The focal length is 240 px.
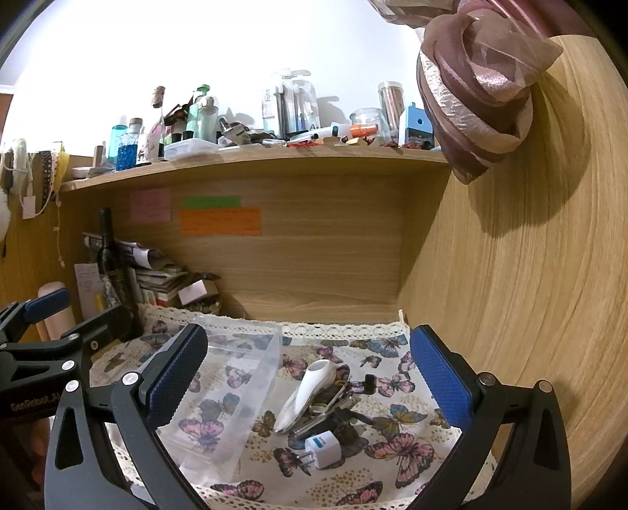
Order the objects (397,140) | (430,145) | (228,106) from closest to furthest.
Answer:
(430,145)
(397,140)
(228,106)

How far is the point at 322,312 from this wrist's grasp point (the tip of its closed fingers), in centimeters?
45.2

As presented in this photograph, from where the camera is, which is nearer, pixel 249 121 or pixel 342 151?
pixel 342 151

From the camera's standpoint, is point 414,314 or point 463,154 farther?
point 414,314

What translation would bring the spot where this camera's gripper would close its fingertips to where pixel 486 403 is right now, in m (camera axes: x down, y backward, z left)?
(0.008, 0.080, -0.054)

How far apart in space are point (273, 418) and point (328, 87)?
25.86 inches

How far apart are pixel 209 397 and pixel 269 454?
0.14 m

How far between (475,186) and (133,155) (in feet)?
1.78

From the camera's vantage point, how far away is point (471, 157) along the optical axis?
0.14m

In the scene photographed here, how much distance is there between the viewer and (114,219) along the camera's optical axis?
54.1 centimetres

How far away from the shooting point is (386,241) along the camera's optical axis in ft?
1.72

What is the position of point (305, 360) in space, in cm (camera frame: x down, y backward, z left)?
(18.1, -41.2, 0.5)

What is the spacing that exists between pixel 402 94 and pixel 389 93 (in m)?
0.03

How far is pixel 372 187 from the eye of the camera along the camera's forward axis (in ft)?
1.64

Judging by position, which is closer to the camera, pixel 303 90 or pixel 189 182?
pixel 303 90

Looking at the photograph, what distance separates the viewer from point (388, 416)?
272 millimetres

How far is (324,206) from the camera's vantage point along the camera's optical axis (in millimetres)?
516

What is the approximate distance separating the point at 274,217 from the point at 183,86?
47.2 cm

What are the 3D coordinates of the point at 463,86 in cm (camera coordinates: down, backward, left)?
(-10.7, -9.7, -9.6)

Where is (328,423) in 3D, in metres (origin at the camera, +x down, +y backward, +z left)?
(0.205, -0.254, -0.026)

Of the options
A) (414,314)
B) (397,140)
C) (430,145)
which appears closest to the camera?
(430,145)

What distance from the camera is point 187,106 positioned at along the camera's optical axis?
0.40 meters

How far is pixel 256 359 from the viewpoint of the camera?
0.41 metres

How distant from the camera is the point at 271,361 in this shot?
0.37 m

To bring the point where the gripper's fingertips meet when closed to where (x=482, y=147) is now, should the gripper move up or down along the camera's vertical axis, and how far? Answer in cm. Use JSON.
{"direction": "up", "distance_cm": 11.7}

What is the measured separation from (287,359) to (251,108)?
55.7 cm

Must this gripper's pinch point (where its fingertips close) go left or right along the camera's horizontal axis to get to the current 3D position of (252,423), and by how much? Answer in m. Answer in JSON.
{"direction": "left", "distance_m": 0.075}
